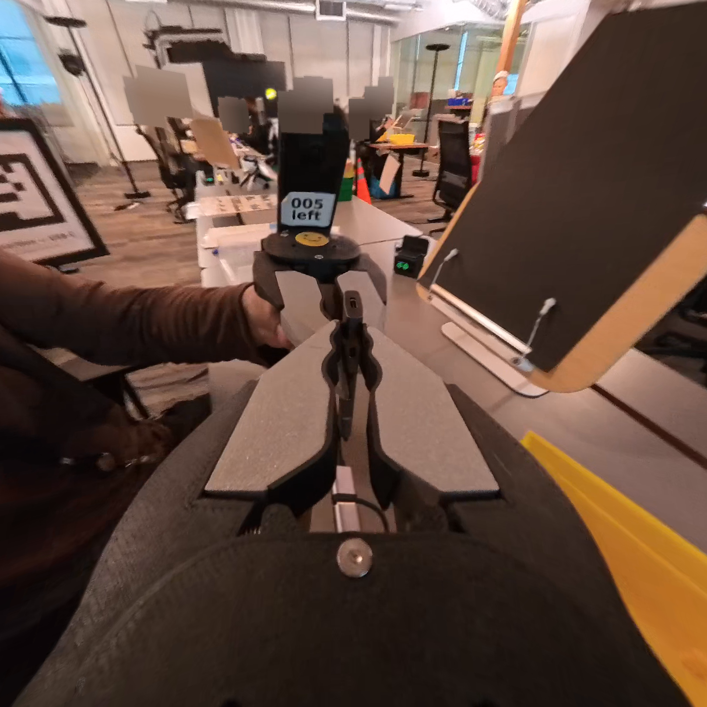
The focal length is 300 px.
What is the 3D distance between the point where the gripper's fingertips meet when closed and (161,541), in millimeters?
115

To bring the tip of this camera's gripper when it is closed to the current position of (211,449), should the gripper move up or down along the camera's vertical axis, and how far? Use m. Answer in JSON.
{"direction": "down", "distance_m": 0.038}

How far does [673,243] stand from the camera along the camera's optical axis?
1.048ft

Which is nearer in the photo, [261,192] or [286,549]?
[286,549]

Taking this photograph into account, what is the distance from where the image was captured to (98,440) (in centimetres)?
43.8

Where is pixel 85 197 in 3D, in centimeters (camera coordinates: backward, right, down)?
(-452.1, -408.8, -237.1)

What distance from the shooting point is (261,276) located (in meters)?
0.19

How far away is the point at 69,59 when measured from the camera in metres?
4.10

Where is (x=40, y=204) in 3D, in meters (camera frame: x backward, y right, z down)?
(-0.698, -0.736, -0.350)

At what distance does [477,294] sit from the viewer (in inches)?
18.95

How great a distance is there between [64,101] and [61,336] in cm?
748.8

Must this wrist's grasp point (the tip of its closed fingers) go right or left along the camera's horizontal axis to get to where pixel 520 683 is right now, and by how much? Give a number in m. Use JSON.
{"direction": "right", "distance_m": 0.022}

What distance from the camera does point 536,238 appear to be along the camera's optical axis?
42.7 cm

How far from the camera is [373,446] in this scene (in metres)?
0.07

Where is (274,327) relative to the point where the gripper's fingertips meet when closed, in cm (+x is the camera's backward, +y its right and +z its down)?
(-12.2, -7.3, -1.0)

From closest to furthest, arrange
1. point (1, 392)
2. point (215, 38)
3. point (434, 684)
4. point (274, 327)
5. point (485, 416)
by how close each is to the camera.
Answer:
point (434, 684)
point (485, 416)
point (274, 327)
point (1, 392)
point (215, 38)

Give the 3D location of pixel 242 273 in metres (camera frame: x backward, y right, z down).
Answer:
(-0.807, -0.302, -0.218)

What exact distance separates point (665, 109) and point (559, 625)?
0.57m

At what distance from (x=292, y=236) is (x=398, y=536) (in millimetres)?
226

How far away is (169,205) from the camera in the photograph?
4.10 metres

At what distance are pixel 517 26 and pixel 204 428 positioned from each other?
7.52 m

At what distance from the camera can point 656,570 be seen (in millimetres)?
241

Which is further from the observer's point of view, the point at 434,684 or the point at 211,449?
the point at 211,449

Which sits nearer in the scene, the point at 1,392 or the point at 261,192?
the point at 1,392

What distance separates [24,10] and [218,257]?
23.375 feet

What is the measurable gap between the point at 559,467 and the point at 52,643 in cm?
54.7

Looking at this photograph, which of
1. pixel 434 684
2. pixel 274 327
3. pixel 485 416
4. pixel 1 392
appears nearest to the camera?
pixel 434 684
